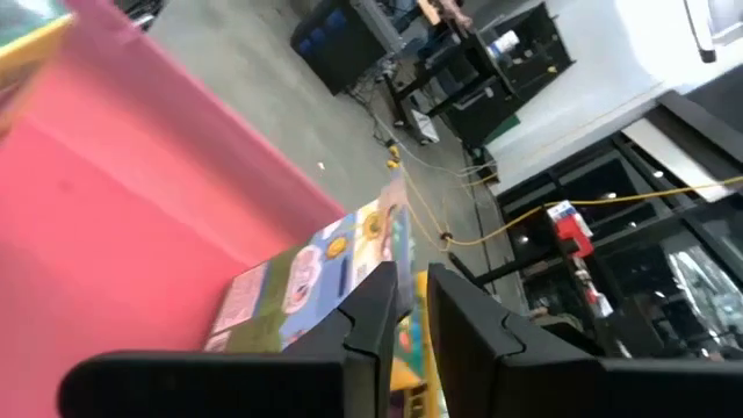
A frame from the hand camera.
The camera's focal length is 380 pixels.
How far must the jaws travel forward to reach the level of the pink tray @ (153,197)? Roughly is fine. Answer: 0.08 meters more.
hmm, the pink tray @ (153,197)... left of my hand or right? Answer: Left, that's it.
